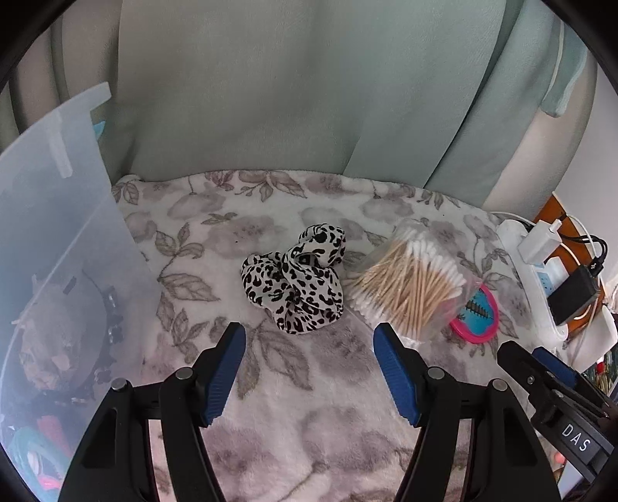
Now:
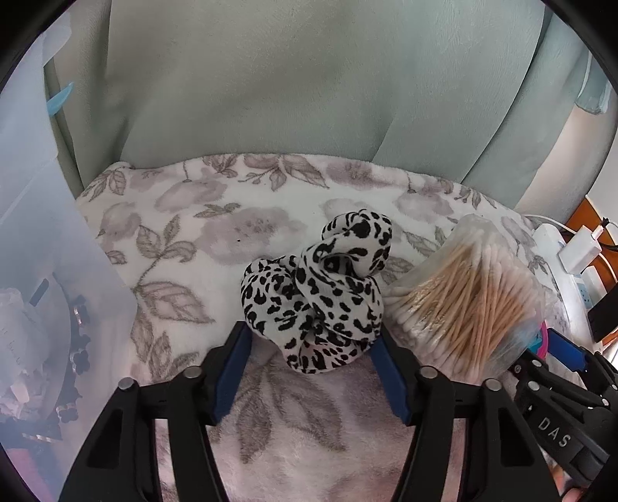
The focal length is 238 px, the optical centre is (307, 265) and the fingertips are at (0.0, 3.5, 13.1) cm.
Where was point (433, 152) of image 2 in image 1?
[395, 164]
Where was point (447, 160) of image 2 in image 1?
[408, 169]
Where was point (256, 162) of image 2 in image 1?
[248, 178]
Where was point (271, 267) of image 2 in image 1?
[263, 260]
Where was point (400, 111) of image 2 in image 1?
[364, 133]
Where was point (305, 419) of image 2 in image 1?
[283, 365]
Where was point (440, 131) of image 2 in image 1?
[399, 146]
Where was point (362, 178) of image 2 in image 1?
[334, 188]
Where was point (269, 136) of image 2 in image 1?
[258, 154]
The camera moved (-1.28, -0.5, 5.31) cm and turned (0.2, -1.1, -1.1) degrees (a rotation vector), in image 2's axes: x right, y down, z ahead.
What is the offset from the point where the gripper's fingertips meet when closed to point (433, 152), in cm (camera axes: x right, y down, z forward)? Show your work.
Match in image 1: (395, 164)
Lens distortion: too large to triangulate
Depth by eye ≈ 18.1 cm
Right of the camera ≈ 11.9 cm
Down from the camera ≈ -10.6 cm
Offset = (right, down, depth) − fingertips = (11.9, -10.6, 18.1) − (0.0, 3.5, 13.1) = (11.9, -14.1, 5.0) cm
Between the fingers? no
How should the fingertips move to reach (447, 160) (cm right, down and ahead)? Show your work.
Match in image 1: (408, 169)
Lens distortion: too large to triangulate
Depth by eye ≈ 18.6 cm
Right of the camera ≈ 13.7 cm
Down from the camera ≈ -10.3 cm
Offset = (right, down, depth) − fingertips = (13.7, -10.3, 18.6) − (0.0, 3.5, 13.1) = (13.7, -13.8, 5.5) cm
Between the fingers? no
